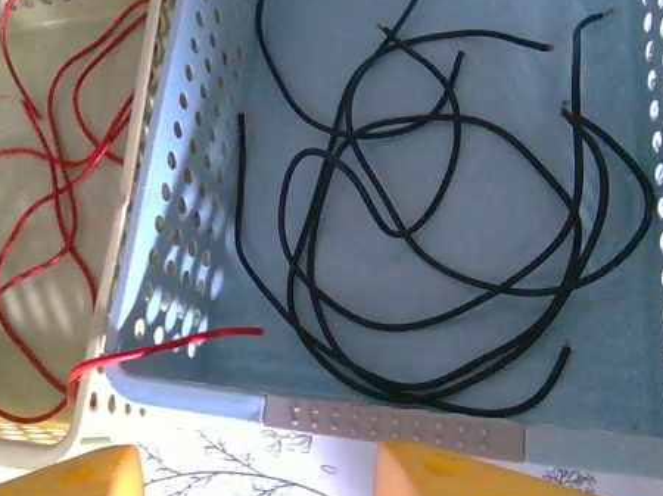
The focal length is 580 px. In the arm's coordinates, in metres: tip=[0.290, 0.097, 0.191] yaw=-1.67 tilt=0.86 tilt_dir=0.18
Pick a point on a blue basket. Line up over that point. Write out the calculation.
Blue basket: pixel (410, 424)
Where the gripper would land: (381, 474)
Gap right in the image ≈ 0.019 m
Gap up in the image ≈ 0.014 m
Image right, in the arm's axes = (cos(yaw), sin(yaw)) = (cos(-1.67), sin(-1.67)) = (-0.099, -0.995)
Image up, in the arm's axes = (-sin(yaw), cos(yaw)) = (0.995, -0.099)
Move = gap right · image right + gap up · image up = 0.019 · (-0.099, -0.995) + 0.014 · (0.995, -0.099) = (0.012, -0.020) m
Target = tip + move = (0.290, 0.097) + (0.012, -0.020) = (0.302, 0.077) m
Distance to move = √(0.012² + (-0.020)²) = 0.023 m
Already lined up (within 0.02 m)? 0.023 ≥ 0.02, so no
